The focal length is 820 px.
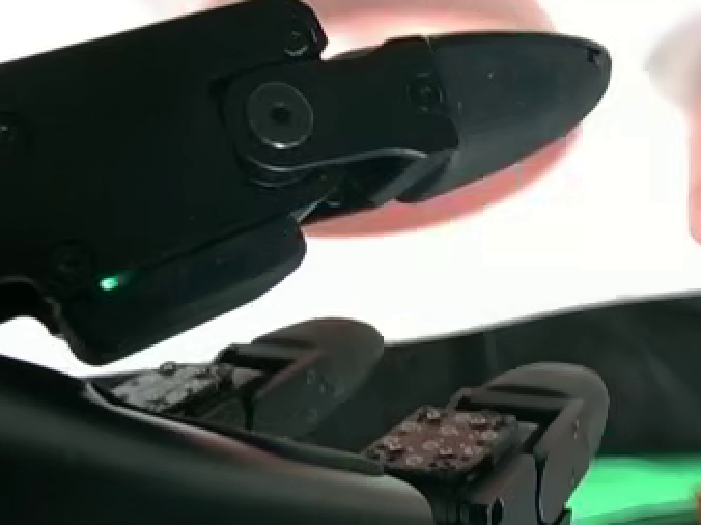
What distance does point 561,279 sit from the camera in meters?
0.525

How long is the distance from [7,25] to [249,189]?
20.9cm

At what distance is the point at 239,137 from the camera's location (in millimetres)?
89

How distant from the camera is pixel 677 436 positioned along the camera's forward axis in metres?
0.881

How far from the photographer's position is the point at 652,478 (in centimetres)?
86.2

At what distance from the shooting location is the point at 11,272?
77 millimetres

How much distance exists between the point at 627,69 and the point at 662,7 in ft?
0.117

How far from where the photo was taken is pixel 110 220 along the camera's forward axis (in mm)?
82

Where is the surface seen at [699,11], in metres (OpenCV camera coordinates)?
(0.127, -0.092, 0.289)

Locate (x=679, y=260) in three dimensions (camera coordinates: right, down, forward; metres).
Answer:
(0.218, -0.002, 0.523)

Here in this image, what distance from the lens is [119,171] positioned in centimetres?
8.3

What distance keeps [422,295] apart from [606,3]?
10.41 inches

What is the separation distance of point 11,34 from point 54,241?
0.216 meters

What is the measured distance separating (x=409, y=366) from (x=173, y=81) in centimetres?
84.7

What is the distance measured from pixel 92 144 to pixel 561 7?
23.4 centimetres

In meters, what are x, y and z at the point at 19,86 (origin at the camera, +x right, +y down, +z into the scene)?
(-0.030, -0.016, 0.080)

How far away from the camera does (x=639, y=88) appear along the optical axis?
0.332 meters

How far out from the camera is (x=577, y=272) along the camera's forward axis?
0.517 m
